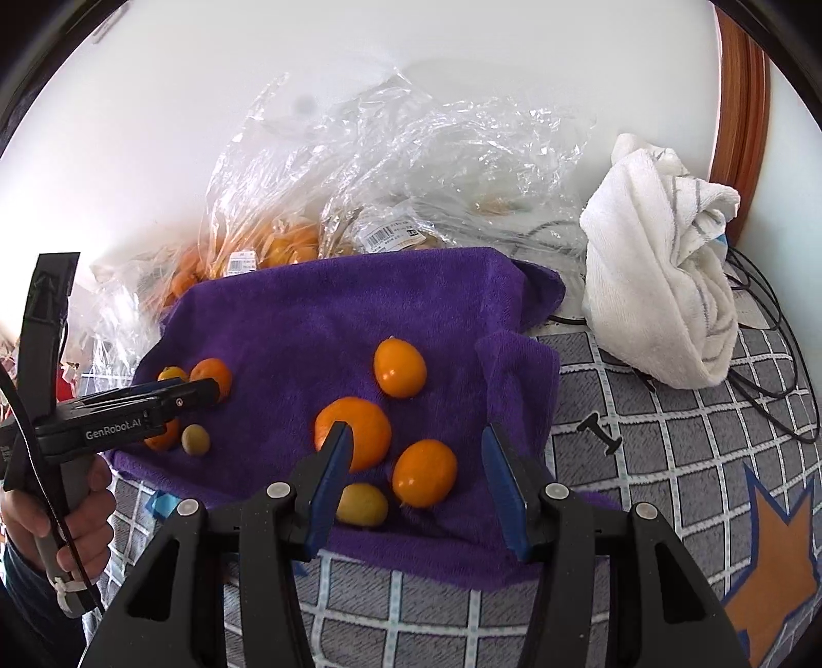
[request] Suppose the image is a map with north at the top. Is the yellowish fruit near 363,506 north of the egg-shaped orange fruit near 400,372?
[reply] no
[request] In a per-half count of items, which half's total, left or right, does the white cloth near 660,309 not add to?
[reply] left
